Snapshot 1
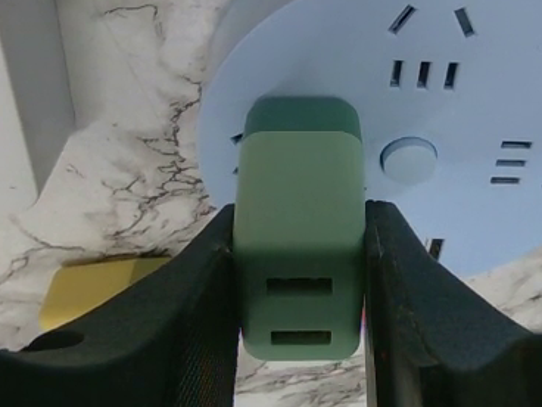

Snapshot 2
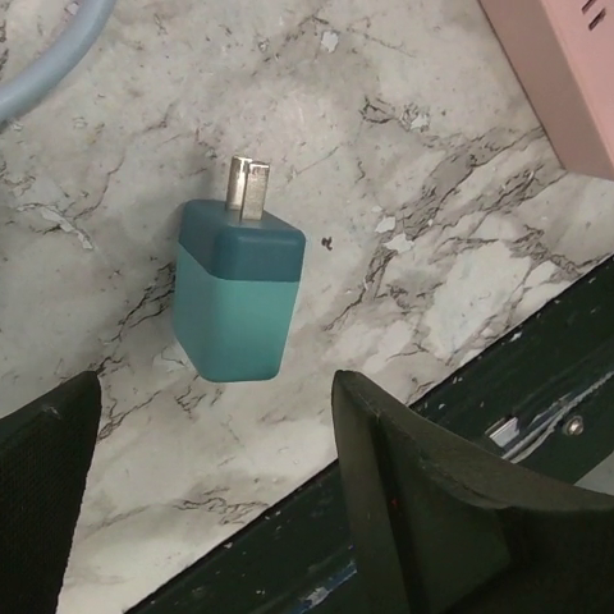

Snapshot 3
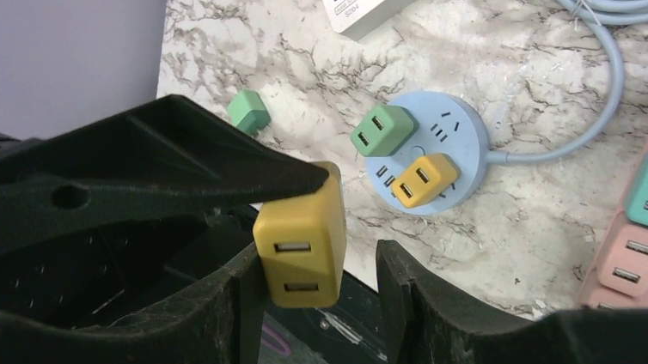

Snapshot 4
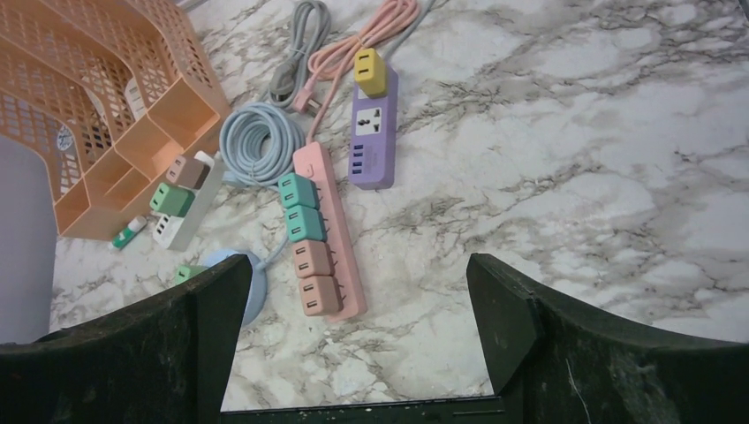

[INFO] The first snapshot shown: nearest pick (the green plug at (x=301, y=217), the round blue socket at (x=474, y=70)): the green plug
